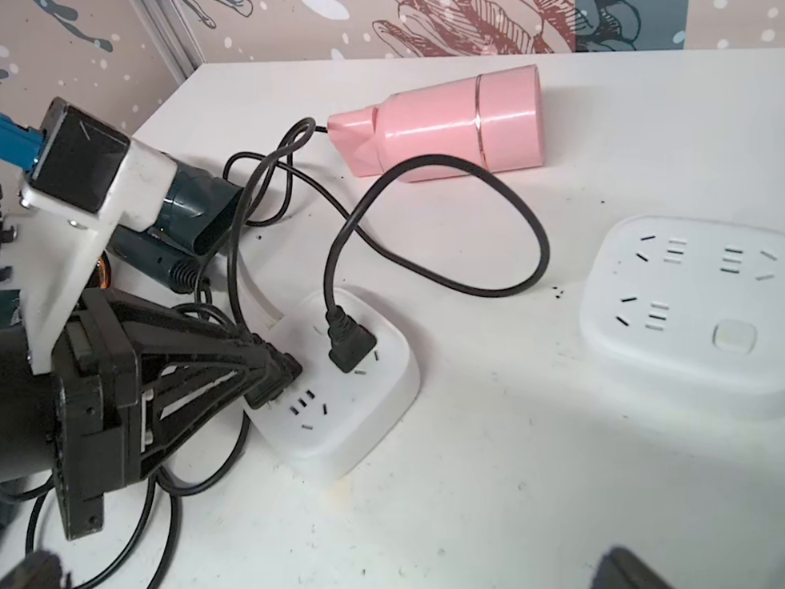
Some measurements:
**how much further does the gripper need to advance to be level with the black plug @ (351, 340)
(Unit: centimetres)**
20.2

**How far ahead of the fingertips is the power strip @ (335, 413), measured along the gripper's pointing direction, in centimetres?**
17.5

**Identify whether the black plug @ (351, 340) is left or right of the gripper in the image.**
right

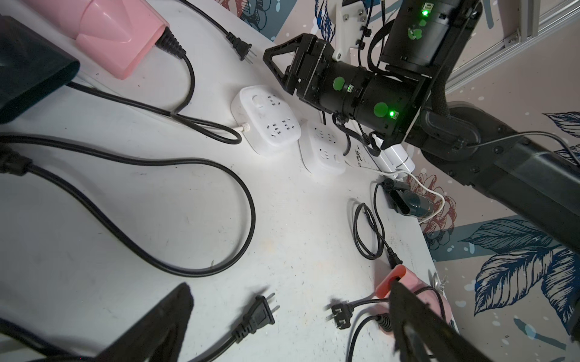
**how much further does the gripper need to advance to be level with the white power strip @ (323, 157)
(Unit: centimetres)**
27.1

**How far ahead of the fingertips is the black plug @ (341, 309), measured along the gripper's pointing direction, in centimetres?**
11.0

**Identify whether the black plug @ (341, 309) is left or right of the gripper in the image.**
right

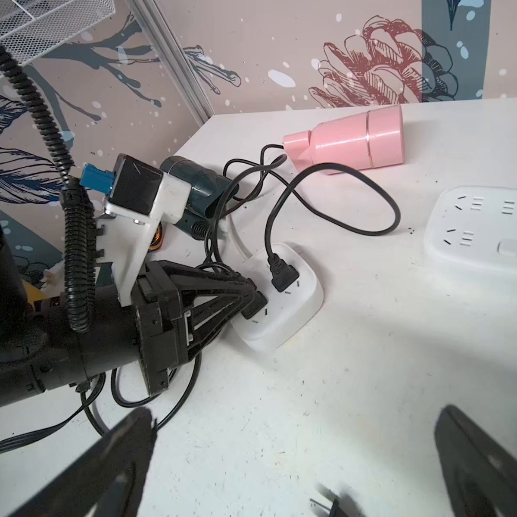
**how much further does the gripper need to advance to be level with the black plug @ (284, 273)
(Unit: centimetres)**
19.5

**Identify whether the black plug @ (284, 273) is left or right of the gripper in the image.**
left

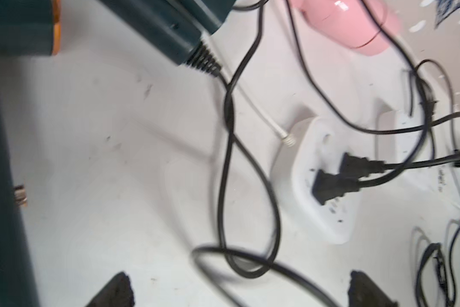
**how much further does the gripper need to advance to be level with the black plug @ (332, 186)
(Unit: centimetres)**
13.9

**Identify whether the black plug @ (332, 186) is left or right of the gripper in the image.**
right

